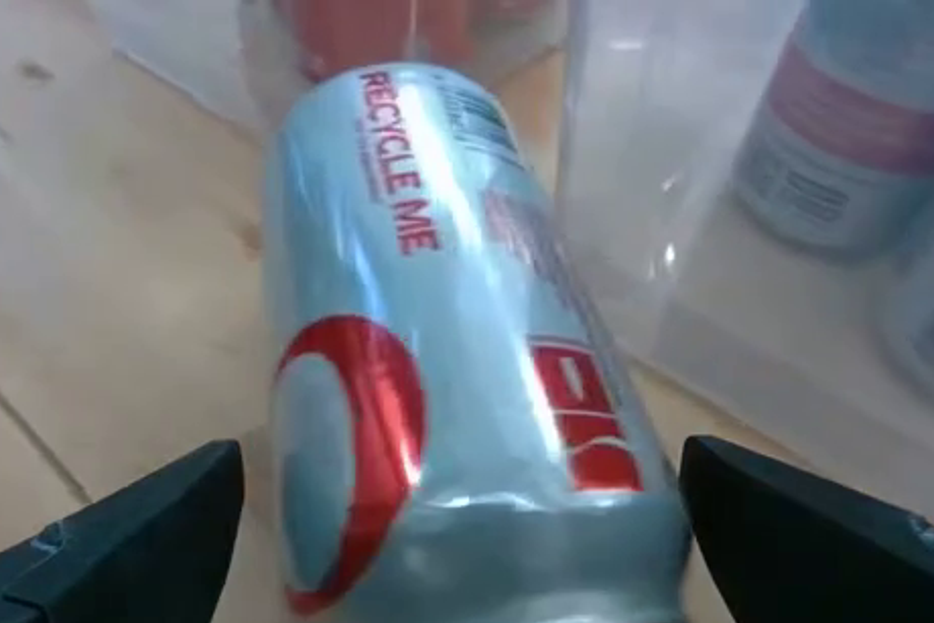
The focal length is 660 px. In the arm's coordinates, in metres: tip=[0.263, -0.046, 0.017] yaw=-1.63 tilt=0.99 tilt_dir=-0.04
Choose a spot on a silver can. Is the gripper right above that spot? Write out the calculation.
Silver can: at (451, 366)
Spot straight below the gripper: (482, 475)
Gap right in the image ≈ -0.005 m
Gap up in the image ≈ 0.003 m
Image right, in the arm's axes = (cos(yaw), sin(yaw)) = (cos(-1.63), sin(-1.63)) = (-0.059, -0.998)
Image up, in the arm's axes = (-sin(yaw), cos(yaw)) = (0.998, -0.059)
Move = gap right × image right + gap up × image up = -0.005 × (-0.059, -0.998) + 0.003 × (0.998, -0.059) = (0.003, 0.005) m
Goal = tip + move = (0.263, -0.046) + (0.003, 0.005) = (0.266, -0.041) m
Length of the move = √(0.003² + 0.005²) = 0.006 m
Lined up (within 0.02 m)? 0.006 < 0.02, so yes
